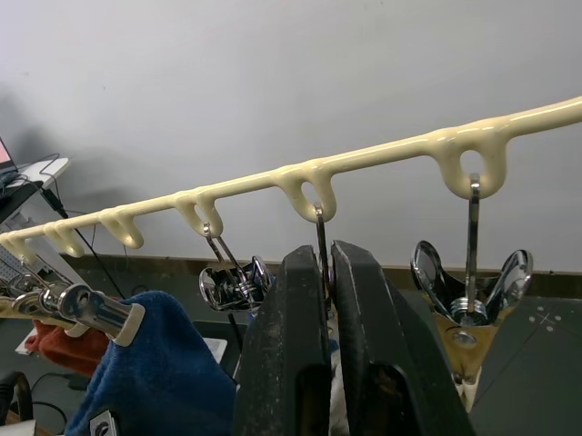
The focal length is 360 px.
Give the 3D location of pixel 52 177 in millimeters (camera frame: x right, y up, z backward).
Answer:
(-645, 107, -951)

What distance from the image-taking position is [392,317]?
0.223 ft

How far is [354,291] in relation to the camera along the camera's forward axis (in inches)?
2.96

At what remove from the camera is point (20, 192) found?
36.66 inches

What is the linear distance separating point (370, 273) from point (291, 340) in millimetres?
26

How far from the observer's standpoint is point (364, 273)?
8.0 centimetres

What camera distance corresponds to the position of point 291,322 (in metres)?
0.067

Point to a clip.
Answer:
(320, 238)

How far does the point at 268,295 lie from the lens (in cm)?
7.8

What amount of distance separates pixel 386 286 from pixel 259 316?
0.090 feet

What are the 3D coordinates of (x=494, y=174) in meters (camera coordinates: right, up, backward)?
(0.064, 0.013, -0.110)

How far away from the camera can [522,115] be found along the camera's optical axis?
3.90 inches

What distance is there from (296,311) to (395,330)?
0.019 meters

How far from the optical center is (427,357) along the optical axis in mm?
63
